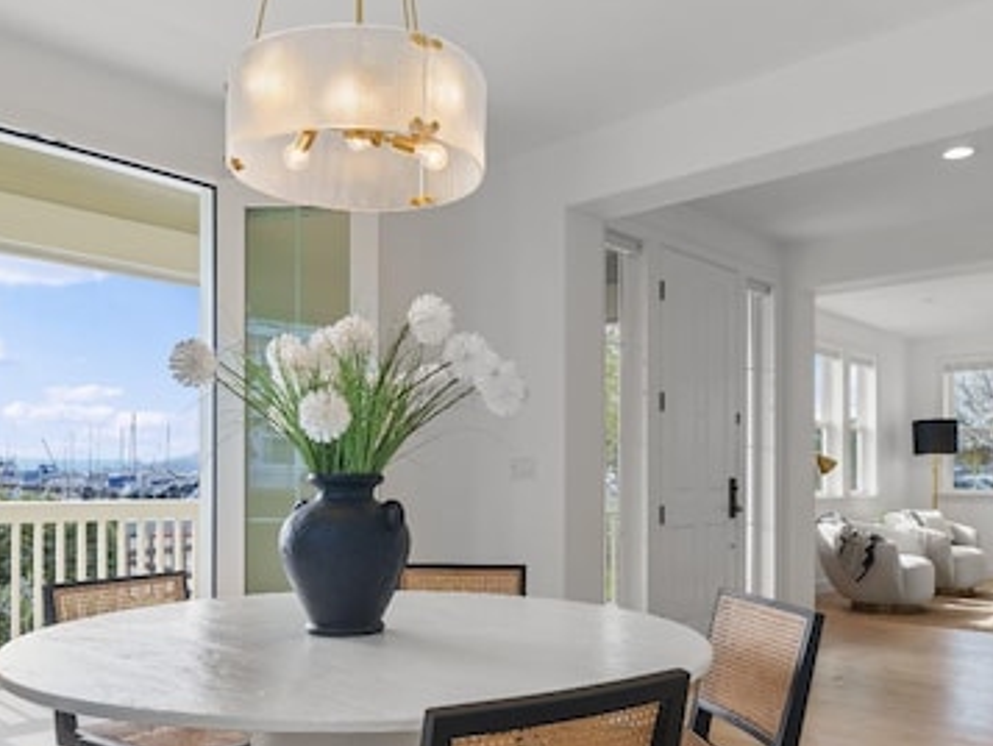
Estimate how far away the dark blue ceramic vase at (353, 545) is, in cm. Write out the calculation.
Edges: (345, 474), (345, 637)
Real size ≈ 32.8 cm
Size in pixels = 637 - 474 = 163 px
Focal length ≈ 930 px
Distance from the camera = focal length × real size / size in pixels = 930 × 32.8 / 163 = 187.1 cm
